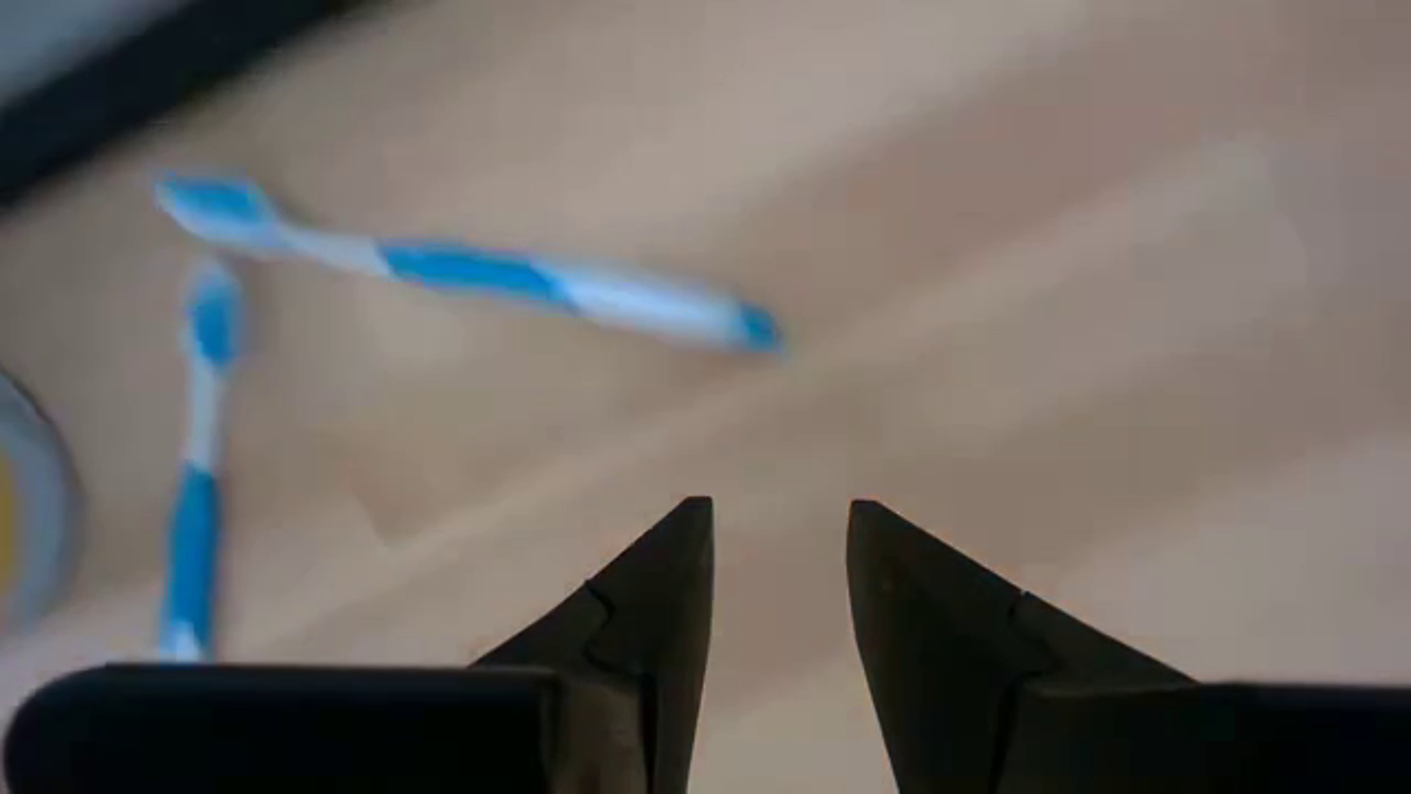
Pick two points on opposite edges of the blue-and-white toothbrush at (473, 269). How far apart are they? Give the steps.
Real size ≈ 19.8 cm
Edges: (157, 196), (780, 341)
Apparent size = √((780 - 157)² + (341 - 196)²) = 640 px
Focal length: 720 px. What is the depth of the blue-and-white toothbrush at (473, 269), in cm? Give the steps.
Depth = focal length · real size / apparent size = 720 · 19.8 / 640 = 22.3 cm
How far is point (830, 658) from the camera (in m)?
0.22
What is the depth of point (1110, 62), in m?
0.20
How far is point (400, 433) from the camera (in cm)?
22.3
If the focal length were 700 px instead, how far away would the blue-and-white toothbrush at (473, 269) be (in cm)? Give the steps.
Depth = focal length · real size / apparent size = 700 · 19.8 / 640 = 21.7 cm
